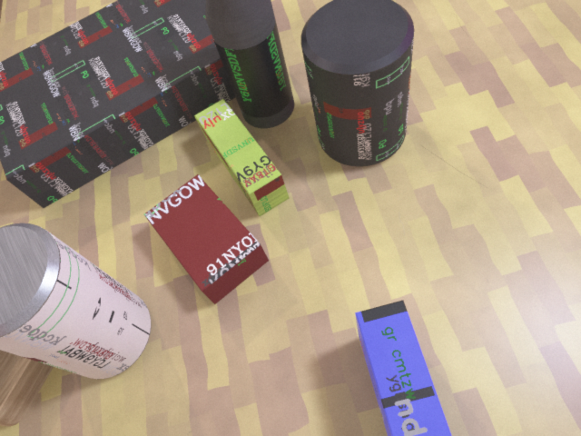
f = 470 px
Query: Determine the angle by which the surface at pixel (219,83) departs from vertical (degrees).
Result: 0
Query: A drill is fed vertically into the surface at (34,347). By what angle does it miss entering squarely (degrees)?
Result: 90
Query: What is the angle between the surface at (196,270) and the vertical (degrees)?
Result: 90
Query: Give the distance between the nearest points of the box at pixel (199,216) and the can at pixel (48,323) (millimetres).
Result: 40
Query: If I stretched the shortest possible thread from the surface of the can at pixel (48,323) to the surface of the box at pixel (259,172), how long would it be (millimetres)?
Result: 110
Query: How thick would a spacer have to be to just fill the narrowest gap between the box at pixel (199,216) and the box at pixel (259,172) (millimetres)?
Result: 18
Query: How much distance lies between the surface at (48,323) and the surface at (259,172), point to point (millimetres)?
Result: 174
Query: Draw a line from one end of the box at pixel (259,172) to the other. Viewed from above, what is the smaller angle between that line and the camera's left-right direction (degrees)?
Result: 58
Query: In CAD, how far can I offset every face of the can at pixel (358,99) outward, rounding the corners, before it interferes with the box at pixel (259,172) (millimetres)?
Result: 47
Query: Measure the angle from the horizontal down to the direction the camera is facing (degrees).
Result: 60
